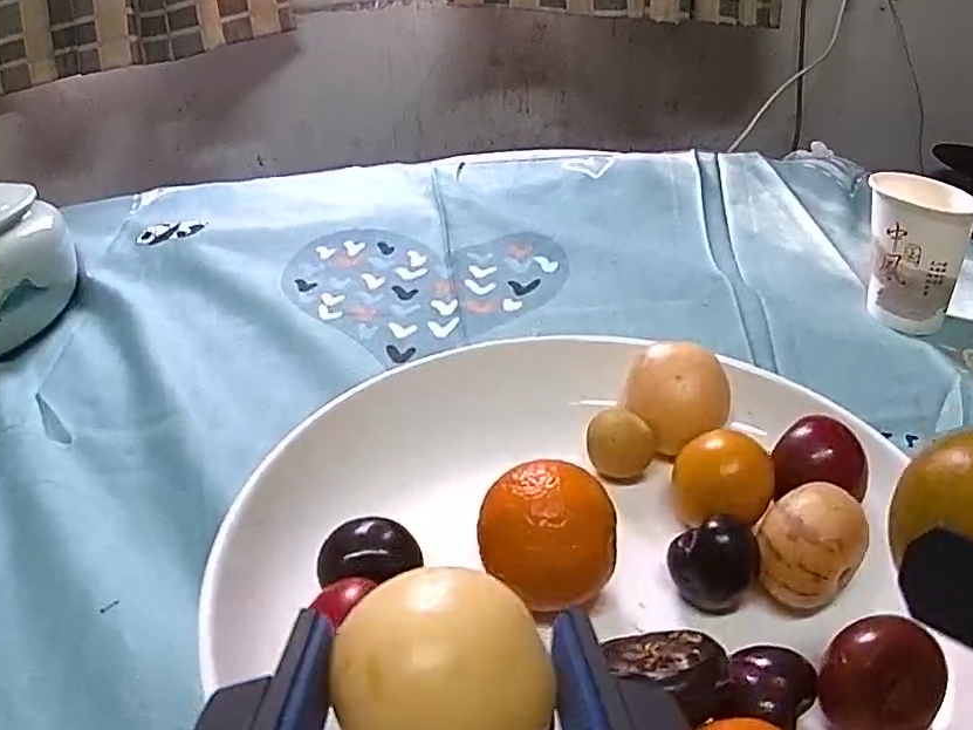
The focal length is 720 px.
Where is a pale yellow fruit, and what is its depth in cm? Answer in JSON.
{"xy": [443, 673], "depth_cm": 10.2}
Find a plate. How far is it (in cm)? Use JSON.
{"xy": [323, 450], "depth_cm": 25.6}
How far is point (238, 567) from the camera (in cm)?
21.0
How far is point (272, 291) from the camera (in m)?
0.404
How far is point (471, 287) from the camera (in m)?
0.407
